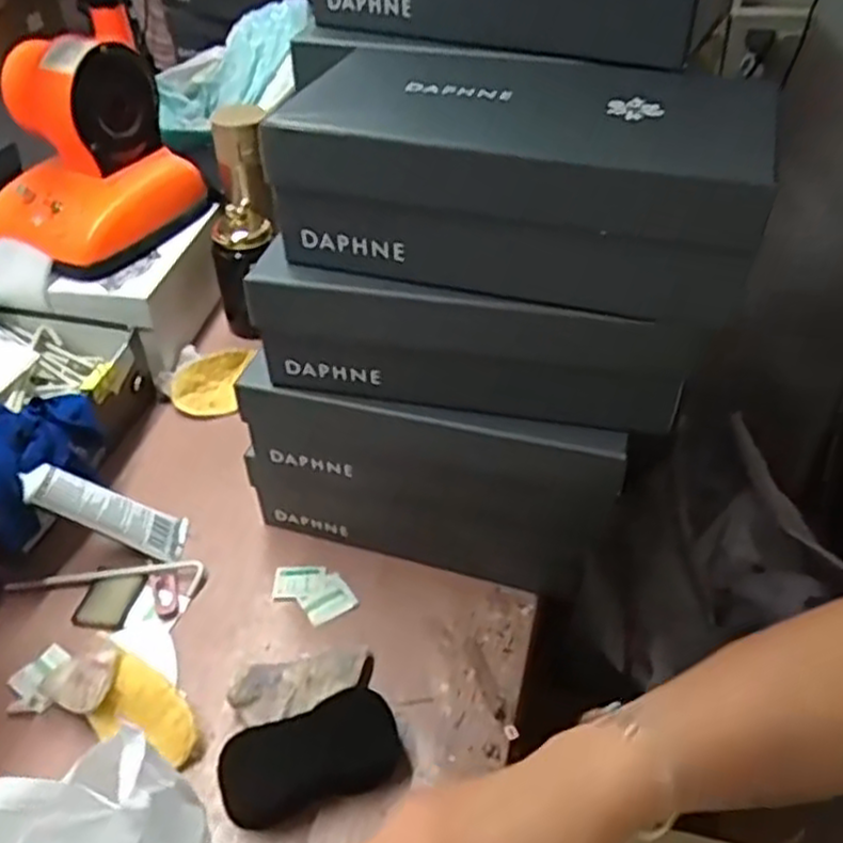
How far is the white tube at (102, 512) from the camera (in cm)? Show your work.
Edge pixels: (19, 478), (185, 543)
Real span ~ 15.8 cm
Span in the image = sqrt((185 - 19)**2 + (543 - 478)**2) = 178 px
Focal length ~ 790 px
Depth = focal length * real span / span in the image = 790 * 15.8 / 178 = 70.1 cm
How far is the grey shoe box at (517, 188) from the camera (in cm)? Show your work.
Edge pixels: (263, 159), (771, 208)
Real span ~ 35.7 cm
Span in the image = sqrt((771 - 263)**2 + (208 - 159)**2) = 510 px
Depth = focal length * real span / span in the image = 790 * 35.7 / 510 = 55.3 cm
